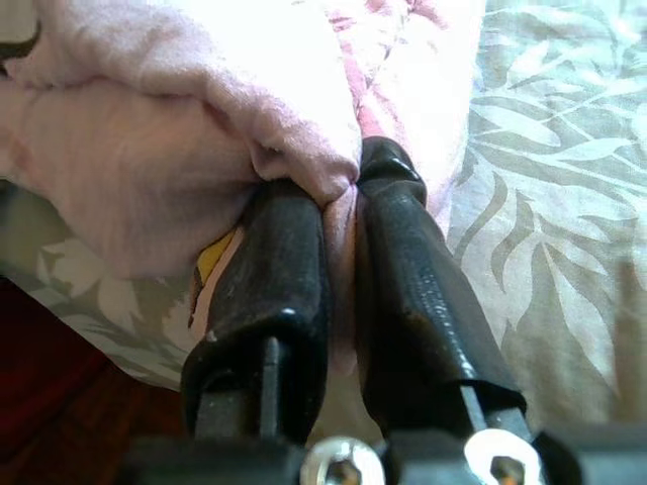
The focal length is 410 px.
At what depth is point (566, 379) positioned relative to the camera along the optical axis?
0.14m

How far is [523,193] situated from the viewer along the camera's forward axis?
17.2 centimetres

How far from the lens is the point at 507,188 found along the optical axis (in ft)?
0.57

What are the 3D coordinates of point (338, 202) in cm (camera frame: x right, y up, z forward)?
(0.3, 0.7, 7.2)

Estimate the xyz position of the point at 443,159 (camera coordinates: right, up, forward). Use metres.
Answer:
(0.045, 0.030, 0.149)

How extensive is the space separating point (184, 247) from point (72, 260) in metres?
0.16

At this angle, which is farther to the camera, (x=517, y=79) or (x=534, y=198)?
(x=517, y=79)

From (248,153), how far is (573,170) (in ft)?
0.53

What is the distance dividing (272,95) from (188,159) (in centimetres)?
2.1

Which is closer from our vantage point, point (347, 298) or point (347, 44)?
point (347, 298)

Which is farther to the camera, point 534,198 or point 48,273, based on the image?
point 48,273

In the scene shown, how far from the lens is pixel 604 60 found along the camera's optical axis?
199mm

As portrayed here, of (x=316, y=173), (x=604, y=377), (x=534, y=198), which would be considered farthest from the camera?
(x=534, y=198)

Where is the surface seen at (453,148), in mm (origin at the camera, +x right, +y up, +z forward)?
(52, 36, 158)

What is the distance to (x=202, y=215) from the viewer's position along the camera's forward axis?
0.288ft

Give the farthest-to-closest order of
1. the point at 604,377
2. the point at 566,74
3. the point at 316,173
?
the point at 566,74, the point at 604,377, the point at 316,173

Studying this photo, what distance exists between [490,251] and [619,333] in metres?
0.05

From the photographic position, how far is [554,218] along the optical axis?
166 mm

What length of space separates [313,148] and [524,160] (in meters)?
0.14

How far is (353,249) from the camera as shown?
0.07 m

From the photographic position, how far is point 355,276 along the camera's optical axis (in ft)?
0.23

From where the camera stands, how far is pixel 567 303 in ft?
0.50

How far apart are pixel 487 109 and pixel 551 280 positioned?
8.6 cm
